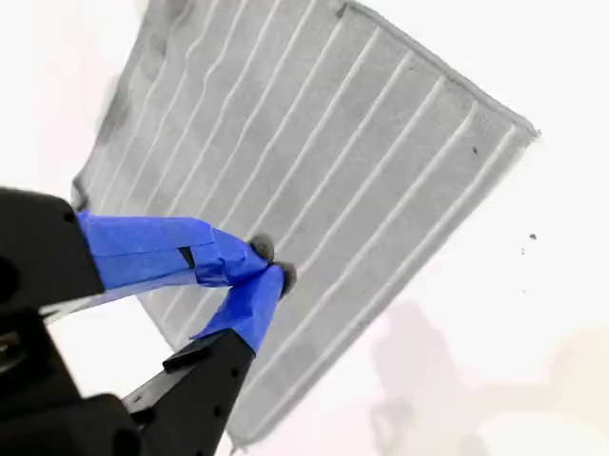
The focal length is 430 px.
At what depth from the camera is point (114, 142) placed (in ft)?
1.152

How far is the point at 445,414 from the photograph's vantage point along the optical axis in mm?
237

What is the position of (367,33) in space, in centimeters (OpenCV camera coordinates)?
(3.4, -10.9, 24.4)

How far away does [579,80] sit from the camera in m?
0.197

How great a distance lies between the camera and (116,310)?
1.169 feet

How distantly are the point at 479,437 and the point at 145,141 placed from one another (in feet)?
0.979

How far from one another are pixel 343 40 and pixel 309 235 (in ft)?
0.383

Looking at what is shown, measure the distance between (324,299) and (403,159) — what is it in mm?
99

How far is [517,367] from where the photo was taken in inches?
8.63

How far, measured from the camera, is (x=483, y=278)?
225mm

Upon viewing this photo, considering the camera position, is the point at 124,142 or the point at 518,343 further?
the point at 124,142

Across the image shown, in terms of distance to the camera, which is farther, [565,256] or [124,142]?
[124,142]

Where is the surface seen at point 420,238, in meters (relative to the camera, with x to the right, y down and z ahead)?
(0.062, 0.006, 0.238)

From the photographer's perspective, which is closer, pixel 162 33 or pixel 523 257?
pixel 523 257

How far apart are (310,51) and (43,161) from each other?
28.7 centimetres

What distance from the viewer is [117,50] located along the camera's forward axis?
344 millimetres

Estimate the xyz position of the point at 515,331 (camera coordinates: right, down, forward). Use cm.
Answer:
(10.5, 5.3, 21.9)

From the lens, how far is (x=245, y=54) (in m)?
0.281

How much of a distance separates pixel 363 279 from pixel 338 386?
71 millimetres

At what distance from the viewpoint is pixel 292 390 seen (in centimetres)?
28.6

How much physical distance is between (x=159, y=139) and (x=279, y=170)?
0.358 feet
